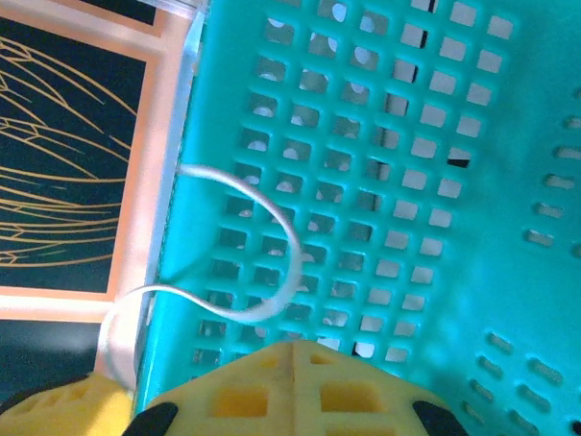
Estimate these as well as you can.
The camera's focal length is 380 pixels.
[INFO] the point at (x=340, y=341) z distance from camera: 5.6 inches
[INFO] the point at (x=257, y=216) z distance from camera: 4.9 inches
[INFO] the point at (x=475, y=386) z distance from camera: 5.1 inches
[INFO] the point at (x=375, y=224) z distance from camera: 5.3 inches
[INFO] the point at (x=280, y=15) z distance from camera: 4.4 inches
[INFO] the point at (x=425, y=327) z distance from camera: 5.8 inches
